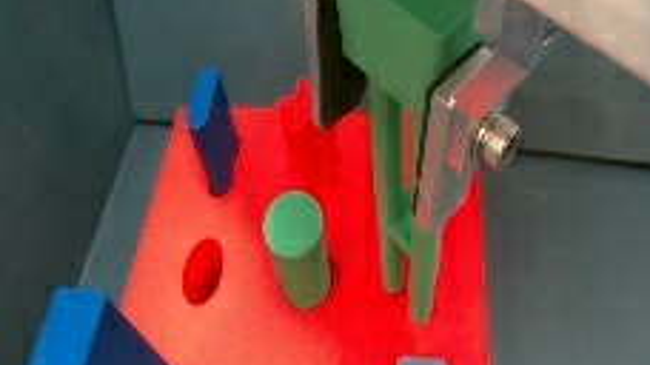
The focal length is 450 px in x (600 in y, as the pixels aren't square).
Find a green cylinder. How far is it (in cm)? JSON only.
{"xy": [295, 238], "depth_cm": 24.0}
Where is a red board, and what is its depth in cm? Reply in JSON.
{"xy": [240, 343], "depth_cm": 27.1}
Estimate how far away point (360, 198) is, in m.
0.309
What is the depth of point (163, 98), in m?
0.401
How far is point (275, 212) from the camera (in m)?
0.247
